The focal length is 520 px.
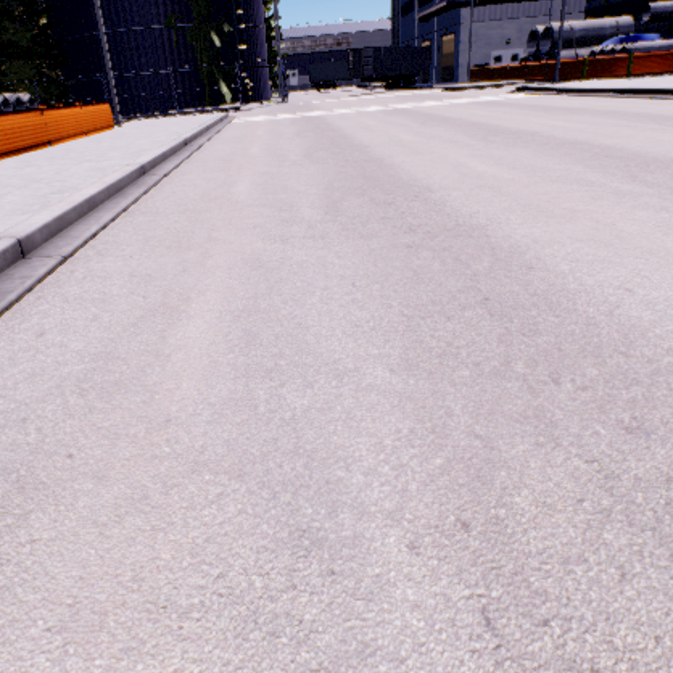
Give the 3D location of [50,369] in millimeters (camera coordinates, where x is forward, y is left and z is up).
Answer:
(2919, 1710, -190)

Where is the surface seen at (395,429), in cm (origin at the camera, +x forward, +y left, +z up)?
(239, -24, -40)

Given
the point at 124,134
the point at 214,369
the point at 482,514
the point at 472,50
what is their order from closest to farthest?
the point at 482,514, the point at 214,369, the point at 124,134, the point at 472,50

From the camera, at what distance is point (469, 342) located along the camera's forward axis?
3.09m

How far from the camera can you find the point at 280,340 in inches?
125

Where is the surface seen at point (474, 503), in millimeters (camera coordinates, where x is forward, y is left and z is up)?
(2008, -478, -586)

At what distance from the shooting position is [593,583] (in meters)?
1.73

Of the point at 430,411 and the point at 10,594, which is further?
the point at 430,411

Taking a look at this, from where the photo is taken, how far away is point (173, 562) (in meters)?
1.77

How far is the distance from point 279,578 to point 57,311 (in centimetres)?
292

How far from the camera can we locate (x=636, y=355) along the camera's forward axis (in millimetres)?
2915

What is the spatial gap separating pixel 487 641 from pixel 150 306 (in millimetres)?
2988

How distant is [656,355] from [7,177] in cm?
1010

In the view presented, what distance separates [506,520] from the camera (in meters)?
1.94

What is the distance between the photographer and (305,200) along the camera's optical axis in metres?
6.70

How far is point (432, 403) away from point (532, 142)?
30.7ft

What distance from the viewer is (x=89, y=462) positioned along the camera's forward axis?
7.22ft

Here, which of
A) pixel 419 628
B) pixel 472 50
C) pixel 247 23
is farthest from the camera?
pixel 472 50

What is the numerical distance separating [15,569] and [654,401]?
106 inches

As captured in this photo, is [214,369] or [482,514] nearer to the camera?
[482,514]

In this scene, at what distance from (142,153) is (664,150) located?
32.1ft

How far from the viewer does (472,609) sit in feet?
5.40

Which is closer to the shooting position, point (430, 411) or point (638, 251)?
point (430, 411)
